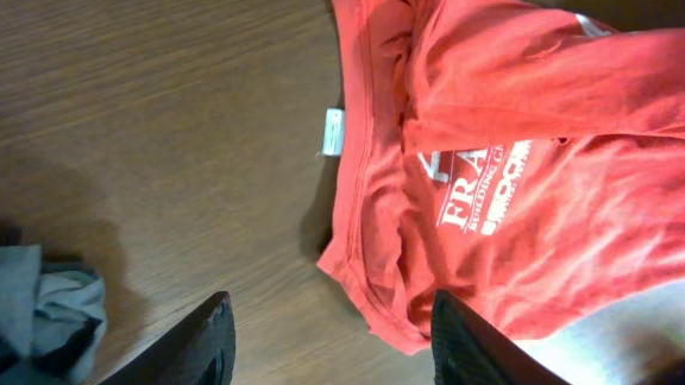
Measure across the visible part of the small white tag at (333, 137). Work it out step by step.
True size ≈ 3.4 cm
Endpoints: (332, 154), (337, 108)
Size in pixels = √((337 − 332)² + (154 − 108)²) = 46 px
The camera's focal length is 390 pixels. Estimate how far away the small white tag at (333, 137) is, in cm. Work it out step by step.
Depth = focal length × true size ÷ size in pixels = 390 × 3.4 ÷ 46 = 28.8 cm
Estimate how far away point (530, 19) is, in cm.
28.8
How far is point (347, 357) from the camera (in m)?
0.329
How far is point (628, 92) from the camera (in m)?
0.306
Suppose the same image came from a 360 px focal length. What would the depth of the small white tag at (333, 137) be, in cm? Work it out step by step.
Depth = focal length × true size ÷ size in pixels = 360 × 3.4 ÷ 46 = 26.6 cm
